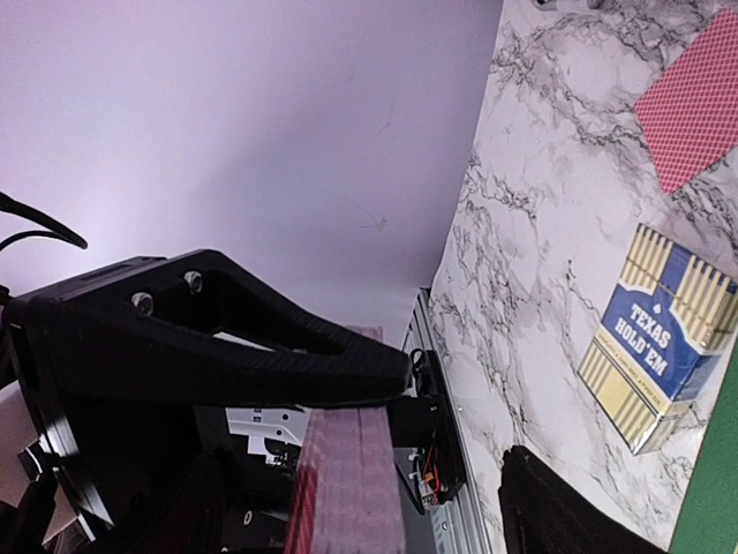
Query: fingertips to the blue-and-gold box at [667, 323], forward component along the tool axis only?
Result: 5 centimetres
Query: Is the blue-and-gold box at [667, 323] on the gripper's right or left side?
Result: right
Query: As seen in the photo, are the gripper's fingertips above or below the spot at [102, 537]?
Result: above
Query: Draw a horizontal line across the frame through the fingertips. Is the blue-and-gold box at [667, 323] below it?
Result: no
